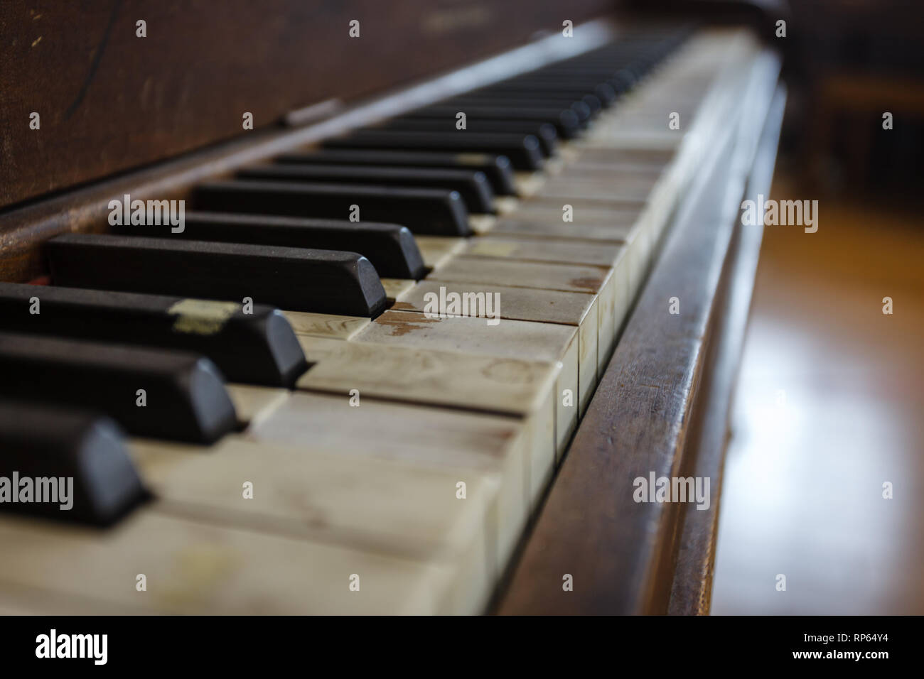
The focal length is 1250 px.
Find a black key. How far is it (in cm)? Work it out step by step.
Position in the image: (219, 273)
Opposite edges: (47, 253), (382, 289)
Size in pixels = √((382 - 47)² + (289 - 253)²) = 337 px
True size ≈ 9.0 cm
Depth = focal length · true size / size in pixels = 1250 · 9.0 / 337 = 33.4 cm
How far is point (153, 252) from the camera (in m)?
0.34
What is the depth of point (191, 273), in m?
0.34
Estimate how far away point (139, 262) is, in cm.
33.7
